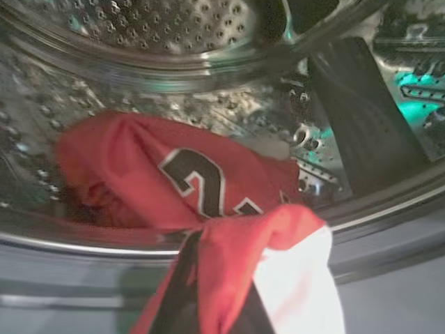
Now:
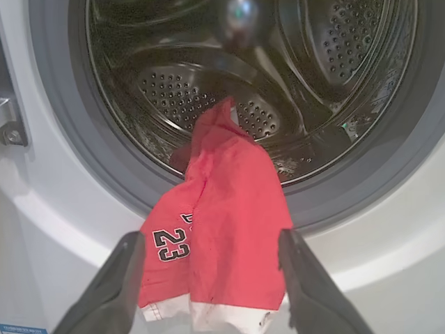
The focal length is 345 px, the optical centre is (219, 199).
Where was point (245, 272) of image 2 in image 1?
out of view
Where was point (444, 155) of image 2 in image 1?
out of view
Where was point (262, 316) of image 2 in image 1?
out of view
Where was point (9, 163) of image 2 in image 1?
out of view
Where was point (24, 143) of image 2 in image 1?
out of view
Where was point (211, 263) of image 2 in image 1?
out of view
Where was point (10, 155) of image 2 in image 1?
out of view
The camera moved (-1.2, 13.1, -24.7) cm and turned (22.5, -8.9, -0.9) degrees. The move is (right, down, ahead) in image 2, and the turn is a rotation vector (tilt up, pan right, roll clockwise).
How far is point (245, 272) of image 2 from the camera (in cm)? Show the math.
Same point in image 1: out of view, so can't triangulate
Depth ≈ 30.0 cm
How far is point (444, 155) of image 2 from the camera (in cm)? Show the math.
Same point in image 1: out of view, so can't triangulate
Depth ≈ 29.2 cm
